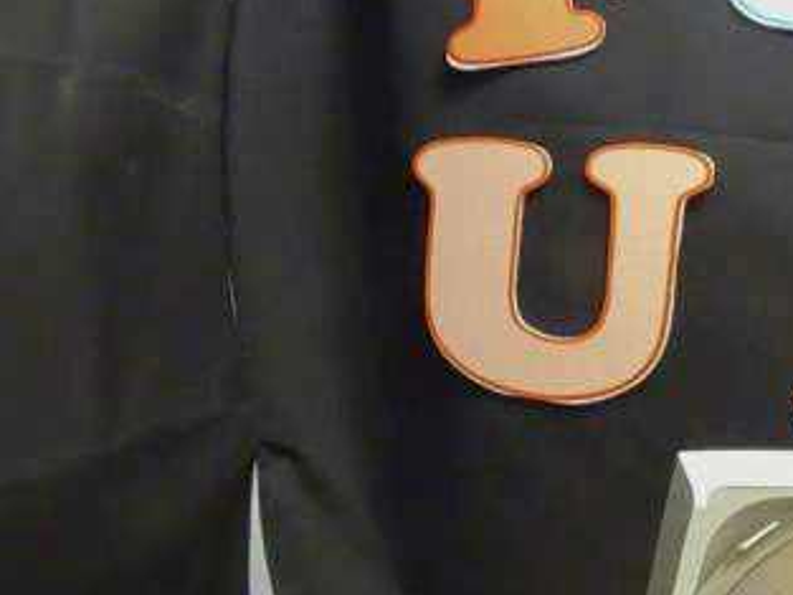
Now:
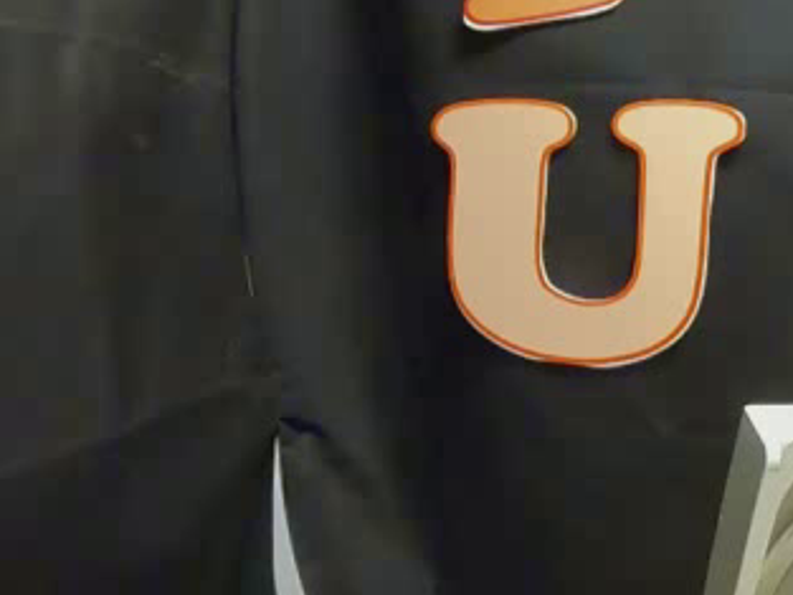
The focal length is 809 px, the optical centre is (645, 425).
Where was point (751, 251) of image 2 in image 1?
[716, 294]
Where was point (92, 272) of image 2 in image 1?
[81, 297]
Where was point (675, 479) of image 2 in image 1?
[635, 514]
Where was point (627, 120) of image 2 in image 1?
[600, 162]
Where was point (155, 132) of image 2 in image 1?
[147, 162]
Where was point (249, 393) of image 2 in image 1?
[230, 418]
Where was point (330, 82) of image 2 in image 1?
[318, 115]
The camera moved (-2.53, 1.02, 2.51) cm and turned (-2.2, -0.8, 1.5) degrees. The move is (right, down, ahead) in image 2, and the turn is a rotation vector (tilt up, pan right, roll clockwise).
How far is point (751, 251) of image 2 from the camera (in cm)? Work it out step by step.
Same point in image 1: (716, 294)
Lens distortion: too large to triangulate
Estimated depth ≈ 78.0 cm
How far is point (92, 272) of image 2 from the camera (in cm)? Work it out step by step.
Same point in image 1: (81, 297)
Lens distortion: too large to triangulate
Estimated depth ≈ 57.3 cm
